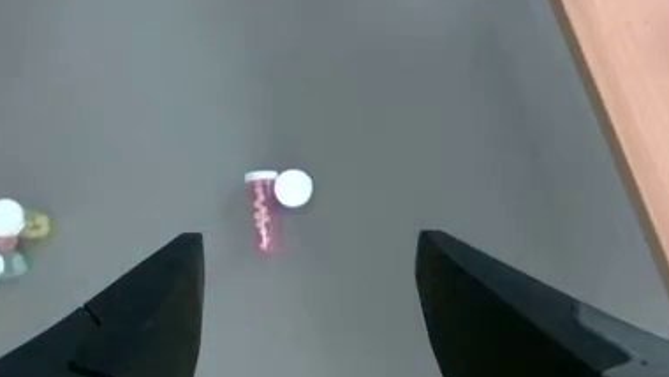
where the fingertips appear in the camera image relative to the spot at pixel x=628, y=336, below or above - above
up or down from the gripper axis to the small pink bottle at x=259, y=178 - down
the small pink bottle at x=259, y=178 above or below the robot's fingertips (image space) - above
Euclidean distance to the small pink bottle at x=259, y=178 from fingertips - 34.1 centimeters
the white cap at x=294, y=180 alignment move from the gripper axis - right by 0.8 centimeters, down by 9.5 centimeters
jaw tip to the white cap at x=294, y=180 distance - 29.4 centimeters
